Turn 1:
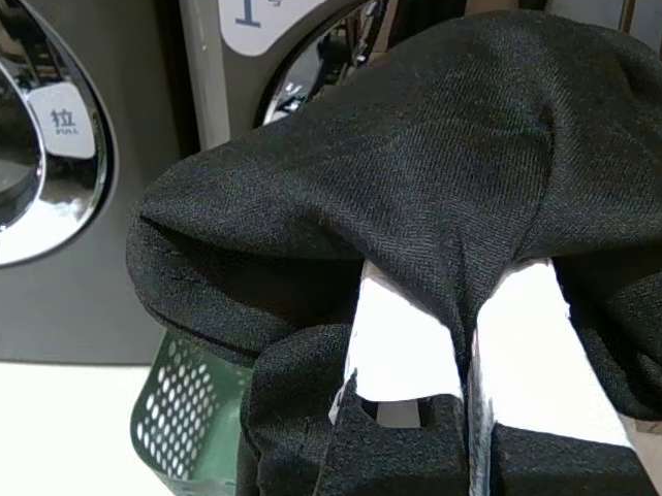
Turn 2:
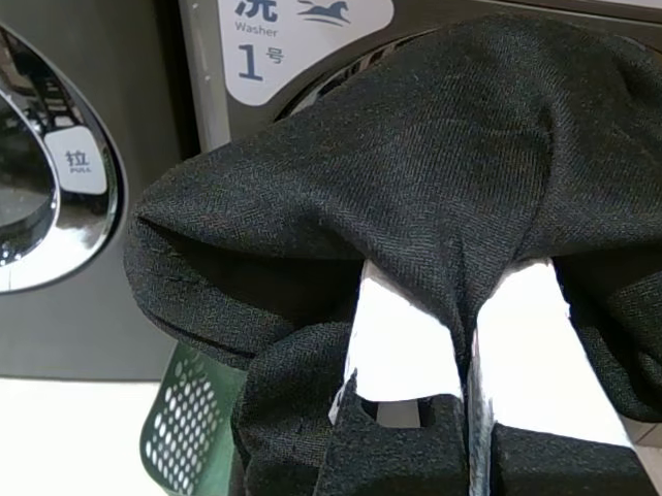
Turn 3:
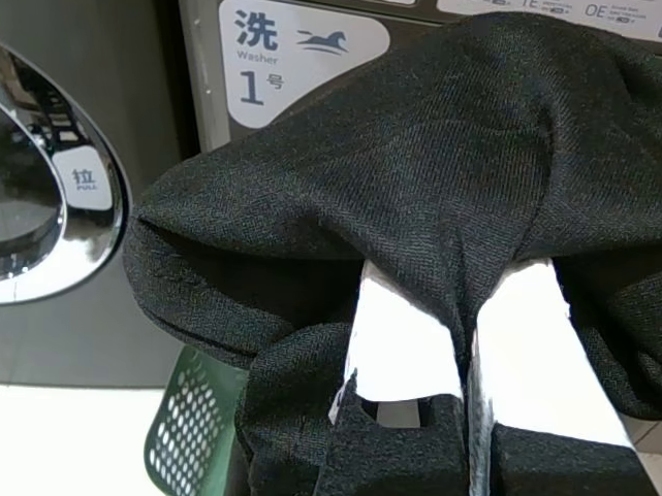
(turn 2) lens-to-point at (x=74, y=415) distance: 48 inches.
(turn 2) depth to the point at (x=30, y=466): 46 inches.
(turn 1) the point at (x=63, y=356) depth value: 46 inches.
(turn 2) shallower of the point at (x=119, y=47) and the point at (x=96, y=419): The point at (x=119, y=47).
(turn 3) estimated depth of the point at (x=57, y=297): 40 inches.
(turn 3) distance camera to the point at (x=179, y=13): 27 inches.
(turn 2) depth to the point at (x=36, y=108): 29 inches.
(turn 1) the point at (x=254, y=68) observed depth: 25 inches.
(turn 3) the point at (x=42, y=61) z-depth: 27 inches.
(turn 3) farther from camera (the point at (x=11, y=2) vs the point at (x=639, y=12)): The point at (x=11, y=2).
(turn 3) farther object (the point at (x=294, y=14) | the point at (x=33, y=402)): The point at (x=33, y=402).
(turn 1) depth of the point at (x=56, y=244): 35 inches.
